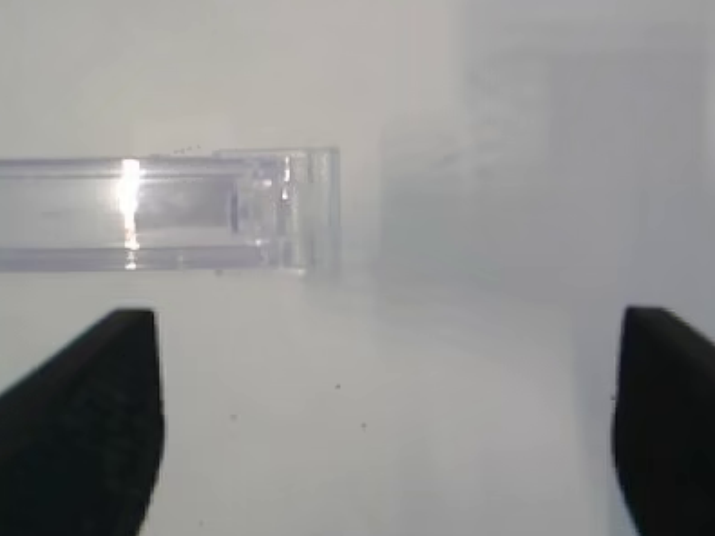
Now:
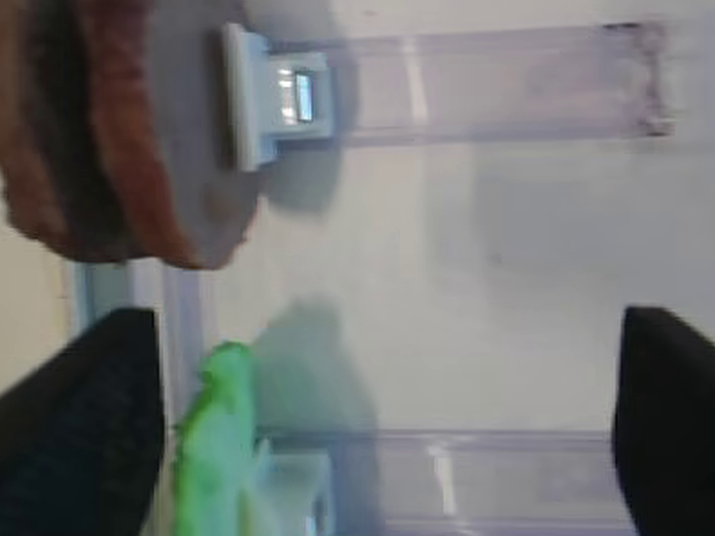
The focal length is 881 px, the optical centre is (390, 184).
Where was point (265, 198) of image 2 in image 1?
out of view
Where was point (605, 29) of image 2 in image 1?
out of view
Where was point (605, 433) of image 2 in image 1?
[200, 166]
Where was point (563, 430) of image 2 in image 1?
[160, 161]
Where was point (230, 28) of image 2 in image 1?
out of view
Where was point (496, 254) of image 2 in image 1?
out of view
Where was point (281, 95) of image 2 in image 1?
out of view
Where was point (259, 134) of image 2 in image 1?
out of view
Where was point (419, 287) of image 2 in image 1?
[15, 10]
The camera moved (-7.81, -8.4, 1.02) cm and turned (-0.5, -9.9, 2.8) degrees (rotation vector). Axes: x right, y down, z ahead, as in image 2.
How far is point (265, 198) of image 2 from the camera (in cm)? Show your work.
Match in image 1: out of view, so can't triangulate
Estimated depth: about 28.3 cm
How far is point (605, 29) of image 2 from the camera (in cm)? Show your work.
Match in image 1: out of view, so can't triangulate
Estimated depth: about 26.6 cm
